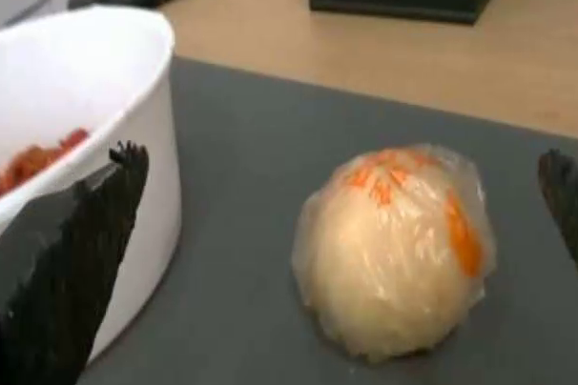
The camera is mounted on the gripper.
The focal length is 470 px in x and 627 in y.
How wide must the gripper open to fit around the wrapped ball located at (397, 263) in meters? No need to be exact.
0.10m
